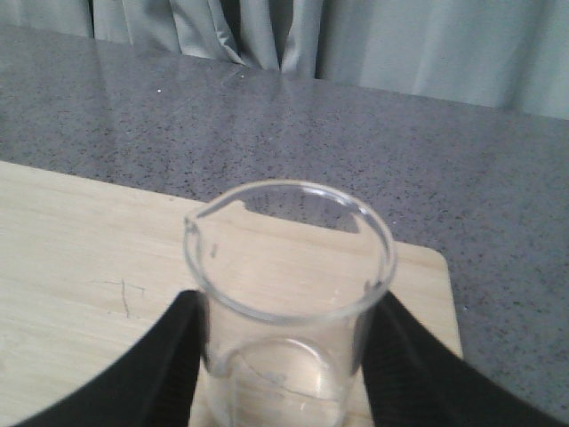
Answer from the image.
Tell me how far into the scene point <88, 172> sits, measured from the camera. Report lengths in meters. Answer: That's 0.271 meters.
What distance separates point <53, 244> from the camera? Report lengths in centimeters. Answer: It's 18.2 centimeters away.
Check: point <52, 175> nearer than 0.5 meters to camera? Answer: yes
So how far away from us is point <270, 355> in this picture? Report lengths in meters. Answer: Roughly 0.099 meters.
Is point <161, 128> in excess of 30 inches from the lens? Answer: no
